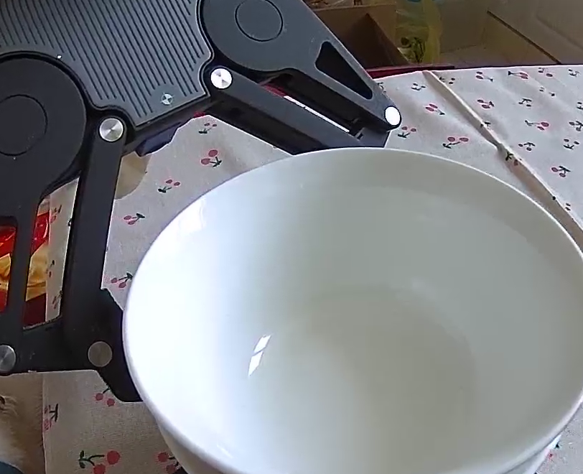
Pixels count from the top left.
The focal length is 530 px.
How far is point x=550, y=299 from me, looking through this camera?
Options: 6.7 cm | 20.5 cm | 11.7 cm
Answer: 11.7 cm
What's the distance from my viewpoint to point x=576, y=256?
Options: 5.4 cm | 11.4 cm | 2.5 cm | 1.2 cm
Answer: 11.4 cm
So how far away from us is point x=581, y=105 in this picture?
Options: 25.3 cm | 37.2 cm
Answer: 37.2 cm
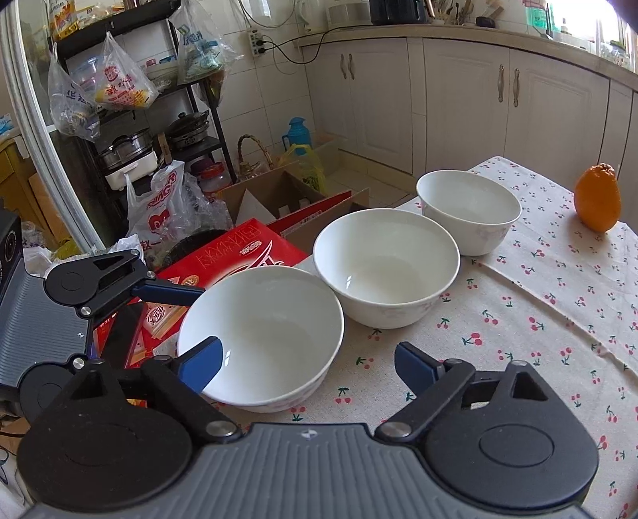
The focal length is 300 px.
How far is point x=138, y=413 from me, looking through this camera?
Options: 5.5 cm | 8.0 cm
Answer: 5.5 cm
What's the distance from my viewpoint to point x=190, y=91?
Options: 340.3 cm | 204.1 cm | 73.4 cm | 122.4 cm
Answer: 122.4 cm
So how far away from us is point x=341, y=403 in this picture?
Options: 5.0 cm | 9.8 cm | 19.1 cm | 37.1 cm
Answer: 19.1 cm
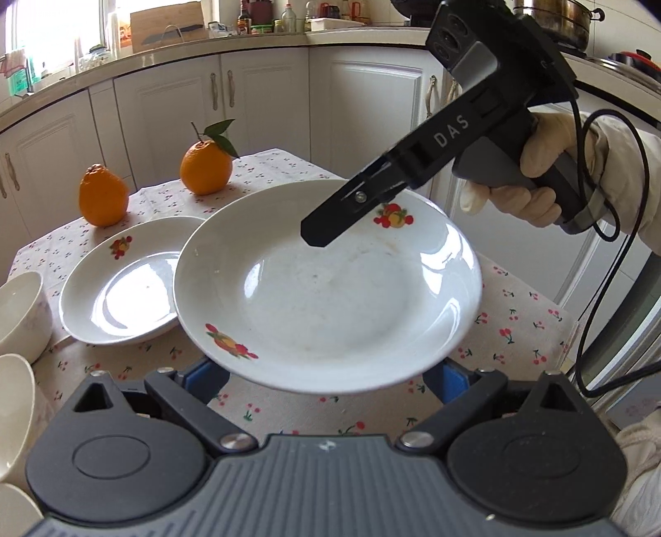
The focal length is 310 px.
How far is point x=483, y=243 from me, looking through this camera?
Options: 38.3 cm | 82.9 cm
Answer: 82.9 cm
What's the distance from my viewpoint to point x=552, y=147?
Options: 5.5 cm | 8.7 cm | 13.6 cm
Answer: 13.6 cm
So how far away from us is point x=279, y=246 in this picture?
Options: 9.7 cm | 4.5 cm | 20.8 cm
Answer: 20.8 cm
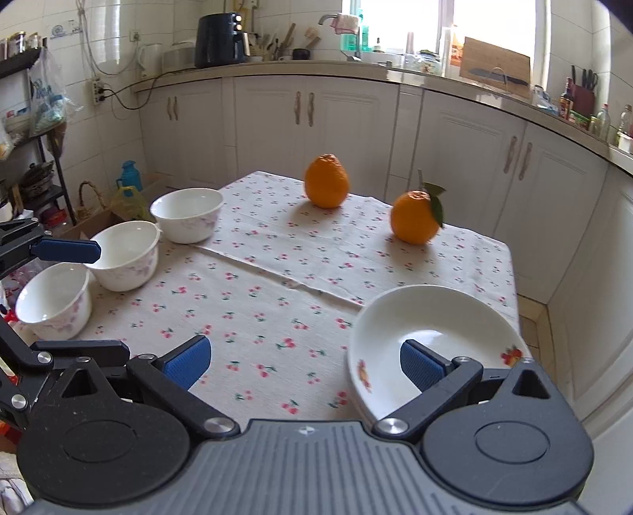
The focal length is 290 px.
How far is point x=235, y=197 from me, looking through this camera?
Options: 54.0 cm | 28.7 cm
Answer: 54.0 cm
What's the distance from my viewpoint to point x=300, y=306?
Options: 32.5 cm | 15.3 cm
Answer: 32.5 cm
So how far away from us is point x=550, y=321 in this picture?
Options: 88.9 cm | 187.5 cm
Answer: 88.9 cm
